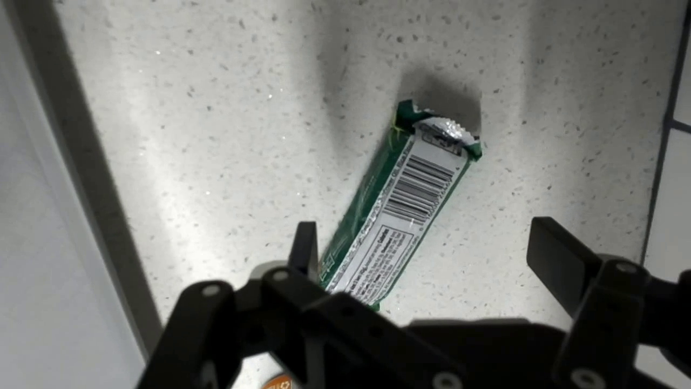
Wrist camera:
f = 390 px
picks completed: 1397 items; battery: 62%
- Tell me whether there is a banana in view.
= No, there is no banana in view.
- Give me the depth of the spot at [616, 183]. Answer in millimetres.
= 238
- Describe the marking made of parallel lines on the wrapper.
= It is a barcode of black lines on a pale background.
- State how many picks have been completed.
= 1397 items
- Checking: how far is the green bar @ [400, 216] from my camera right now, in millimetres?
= 194
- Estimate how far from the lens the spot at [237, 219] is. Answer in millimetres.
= 209
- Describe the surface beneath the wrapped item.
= A pale, speckled countertop
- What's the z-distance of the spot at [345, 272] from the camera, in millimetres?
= 204
